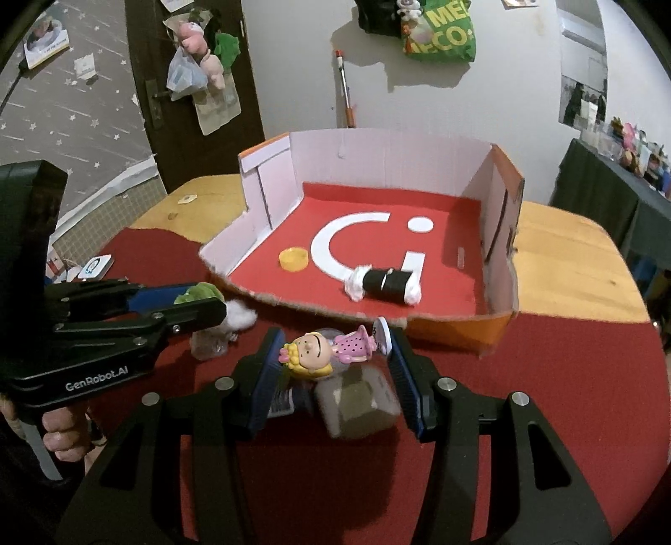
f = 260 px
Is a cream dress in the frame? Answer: no
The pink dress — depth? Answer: about 0.111m
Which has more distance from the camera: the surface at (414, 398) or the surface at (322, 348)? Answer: the surface at (322, 348)
